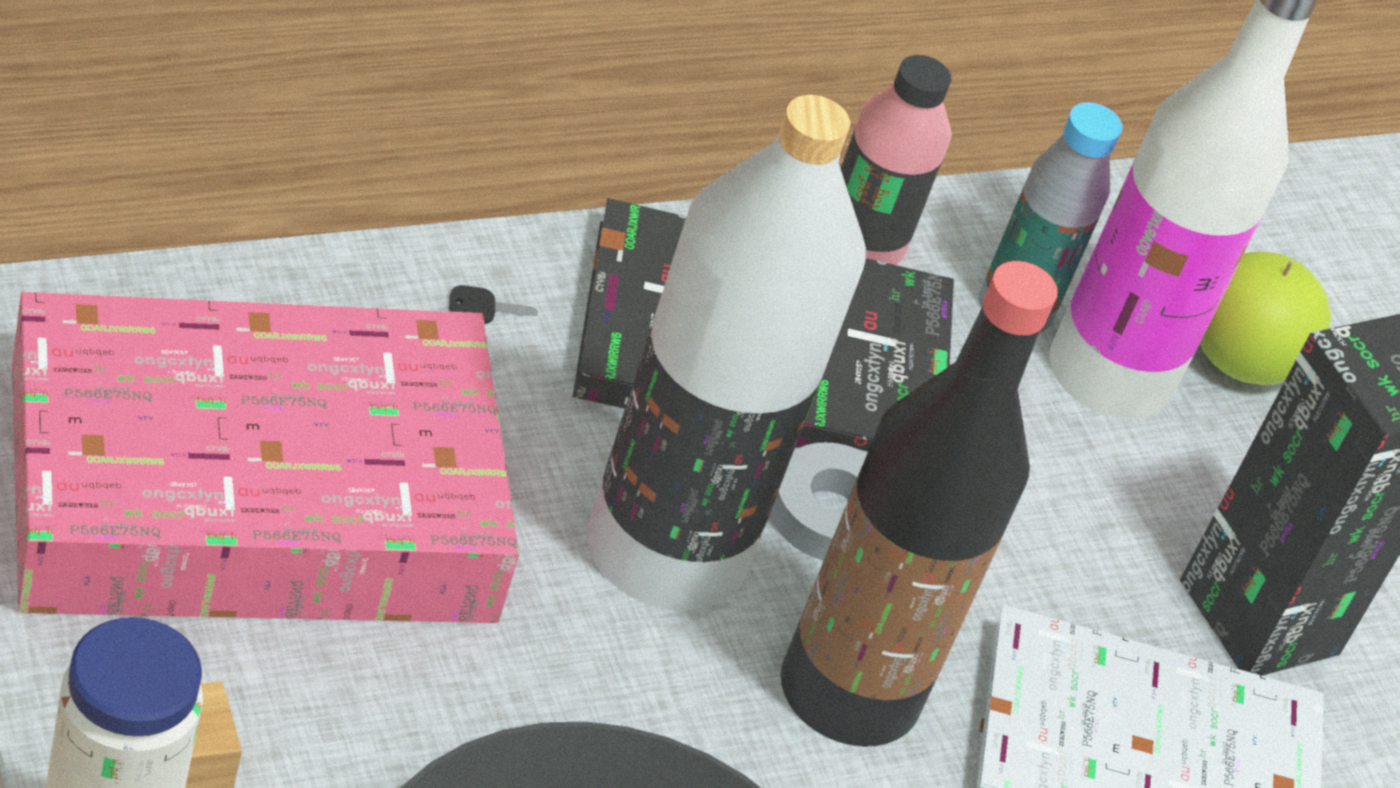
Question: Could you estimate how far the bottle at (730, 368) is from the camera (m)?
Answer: 1.60 meters

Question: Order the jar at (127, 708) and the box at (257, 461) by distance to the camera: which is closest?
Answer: the jar

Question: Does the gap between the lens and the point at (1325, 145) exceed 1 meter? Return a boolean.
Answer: true

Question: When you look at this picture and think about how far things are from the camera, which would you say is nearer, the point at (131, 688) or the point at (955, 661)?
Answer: the point at (131, 688)

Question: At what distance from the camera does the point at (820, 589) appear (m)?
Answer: 1.66 meters

